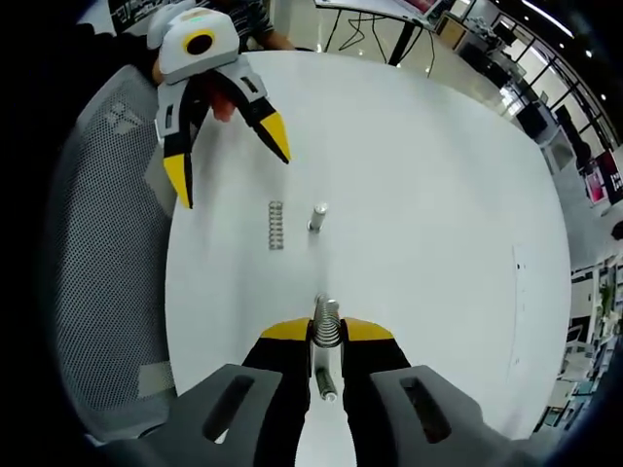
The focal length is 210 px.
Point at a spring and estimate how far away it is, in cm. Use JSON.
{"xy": [275, 206], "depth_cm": 23.3}
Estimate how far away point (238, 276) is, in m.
0.208
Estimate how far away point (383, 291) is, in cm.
22.0
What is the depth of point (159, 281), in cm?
21.4
